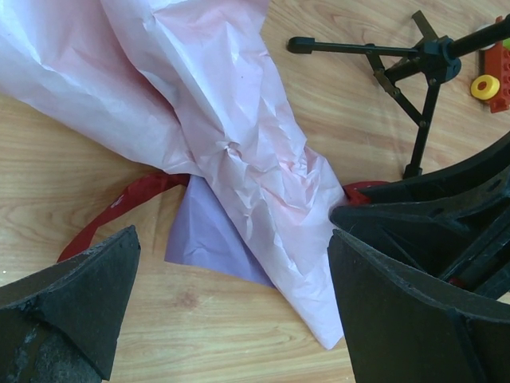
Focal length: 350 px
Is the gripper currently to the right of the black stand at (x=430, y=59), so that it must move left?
No.
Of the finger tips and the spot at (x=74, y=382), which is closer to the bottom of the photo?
The spot at (x=74, y=382).
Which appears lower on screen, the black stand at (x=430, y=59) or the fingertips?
The fingertips.
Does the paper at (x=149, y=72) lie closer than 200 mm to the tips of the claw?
Yes.
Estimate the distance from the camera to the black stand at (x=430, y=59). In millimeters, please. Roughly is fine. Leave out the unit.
285
